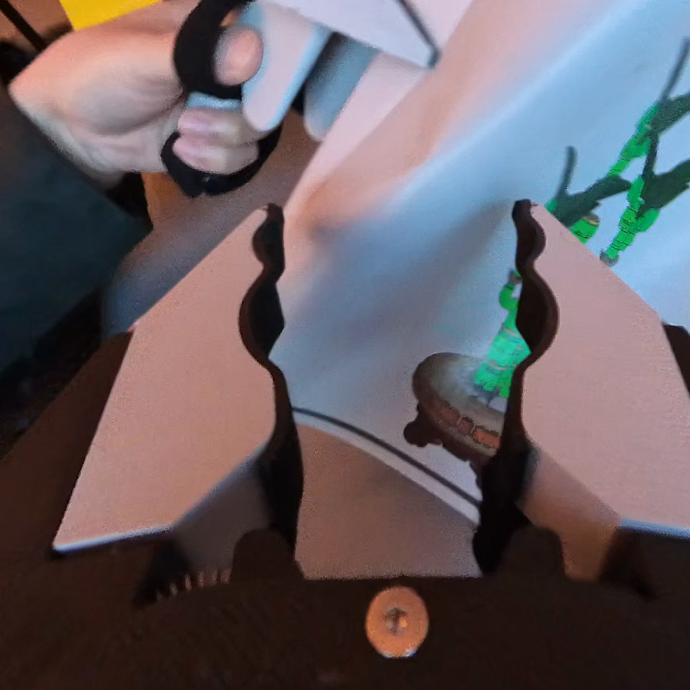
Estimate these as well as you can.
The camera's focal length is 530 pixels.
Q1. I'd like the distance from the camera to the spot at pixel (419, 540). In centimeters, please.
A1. 20.2

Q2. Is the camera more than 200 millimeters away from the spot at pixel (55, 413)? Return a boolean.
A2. false

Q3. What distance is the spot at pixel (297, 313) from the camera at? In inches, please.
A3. 6.4

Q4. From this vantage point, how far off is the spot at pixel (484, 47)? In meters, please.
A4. 0.127

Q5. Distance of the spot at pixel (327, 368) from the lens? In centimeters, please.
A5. 18.0

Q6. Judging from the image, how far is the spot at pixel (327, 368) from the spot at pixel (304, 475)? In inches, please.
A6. 1.9

